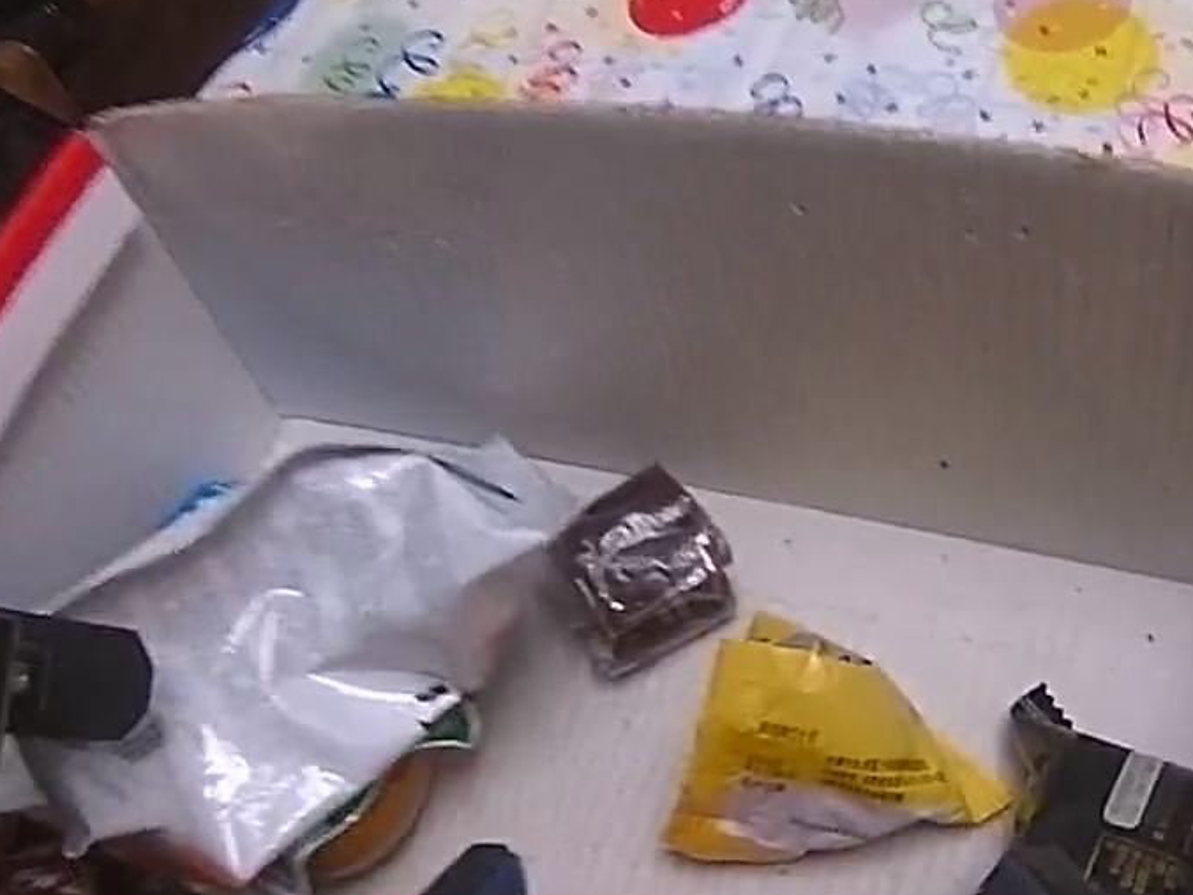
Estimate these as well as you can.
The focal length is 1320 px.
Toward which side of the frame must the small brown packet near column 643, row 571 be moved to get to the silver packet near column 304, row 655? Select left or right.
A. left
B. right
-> A
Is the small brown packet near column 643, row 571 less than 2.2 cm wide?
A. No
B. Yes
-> A
